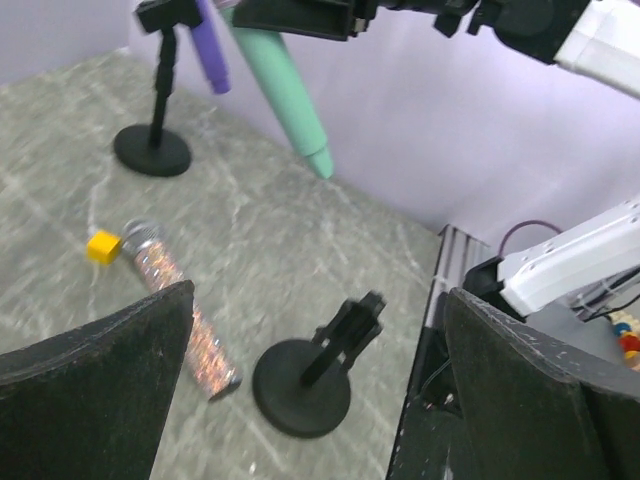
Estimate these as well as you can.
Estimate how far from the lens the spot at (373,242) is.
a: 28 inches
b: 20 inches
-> a: 28 inches
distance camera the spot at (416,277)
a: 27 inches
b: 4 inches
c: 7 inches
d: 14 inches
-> a: 27 inches
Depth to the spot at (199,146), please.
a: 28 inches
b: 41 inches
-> a: 28 inches
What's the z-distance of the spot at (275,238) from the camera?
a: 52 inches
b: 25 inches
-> b: 25 inches
